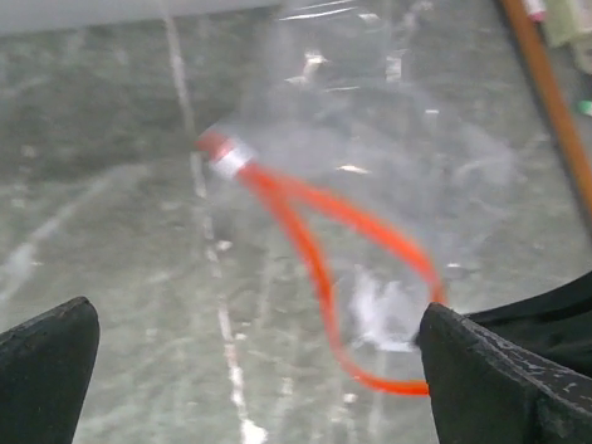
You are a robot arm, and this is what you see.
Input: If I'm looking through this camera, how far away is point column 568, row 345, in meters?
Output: 0.235 meters
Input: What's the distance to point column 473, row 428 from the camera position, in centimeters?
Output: 10.6 centimeters
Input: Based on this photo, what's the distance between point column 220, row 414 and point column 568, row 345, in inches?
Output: 8.0 inches
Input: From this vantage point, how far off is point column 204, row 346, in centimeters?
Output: 33.5 centimeters
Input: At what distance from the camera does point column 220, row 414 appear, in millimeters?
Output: 332 millimeters
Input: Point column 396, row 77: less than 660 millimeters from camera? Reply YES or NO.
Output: YES
